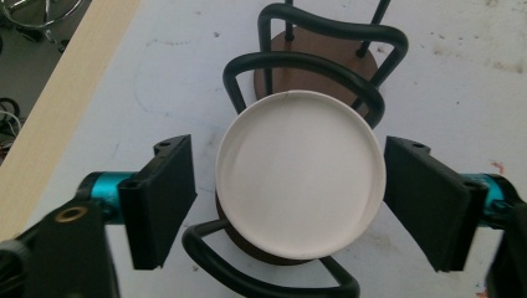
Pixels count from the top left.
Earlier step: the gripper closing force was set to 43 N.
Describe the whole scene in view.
A round white dish or lid sits between two black gripper fingers, above a light, marked work surface. Dark curved rods and brown round bases are around and beneath it. A pale wood-coloured edge runs along the left, with part of the floor visible beyond it.
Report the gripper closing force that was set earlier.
The gripper closing force was set to 43 N.
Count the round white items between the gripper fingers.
One
Would the object at (300, 173) go between two walls 7.7 cm apart?
yes
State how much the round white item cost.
Can't tell from the photo.
